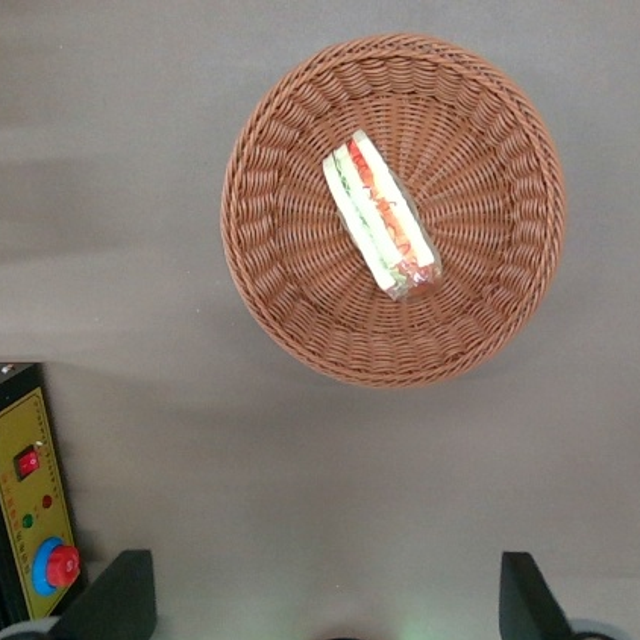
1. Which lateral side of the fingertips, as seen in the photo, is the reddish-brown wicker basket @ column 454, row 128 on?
right
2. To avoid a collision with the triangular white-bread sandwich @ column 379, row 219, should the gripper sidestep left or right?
left
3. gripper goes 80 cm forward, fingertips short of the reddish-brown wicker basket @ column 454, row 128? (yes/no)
no
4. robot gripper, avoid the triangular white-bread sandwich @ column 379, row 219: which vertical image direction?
down
